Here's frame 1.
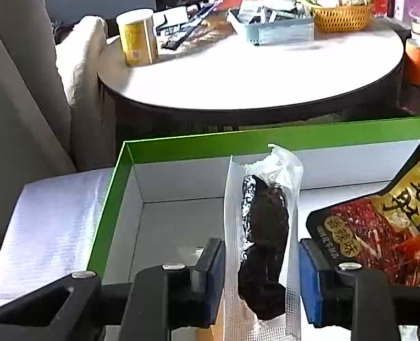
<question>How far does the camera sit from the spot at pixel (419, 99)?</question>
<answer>864 mm</answer>
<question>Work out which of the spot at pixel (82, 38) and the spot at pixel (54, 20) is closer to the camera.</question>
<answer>The spot at pixel (82, 38)</answer>
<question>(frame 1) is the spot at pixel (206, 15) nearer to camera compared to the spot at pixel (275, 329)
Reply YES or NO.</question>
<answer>NO</answer>
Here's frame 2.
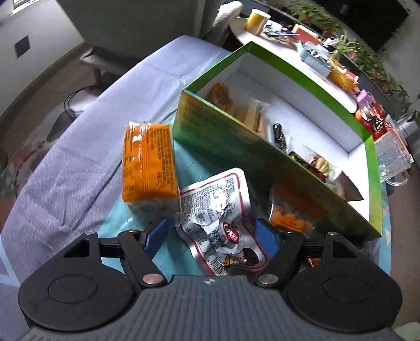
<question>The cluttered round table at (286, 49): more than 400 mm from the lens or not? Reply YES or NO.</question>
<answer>YES</answer>
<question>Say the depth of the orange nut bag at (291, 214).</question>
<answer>175 mm</answer>
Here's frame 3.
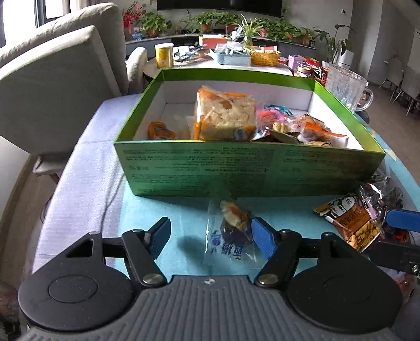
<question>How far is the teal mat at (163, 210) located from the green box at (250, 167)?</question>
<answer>90 mm</answer>
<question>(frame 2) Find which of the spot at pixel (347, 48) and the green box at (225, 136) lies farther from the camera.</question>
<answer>The spot at pixel (347, 48)</answer>
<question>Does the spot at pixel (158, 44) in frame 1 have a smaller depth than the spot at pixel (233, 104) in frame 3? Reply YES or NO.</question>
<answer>NO</answer>
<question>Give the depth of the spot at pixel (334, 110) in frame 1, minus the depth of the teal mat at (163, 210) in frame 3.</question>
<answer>541 mm</answer>
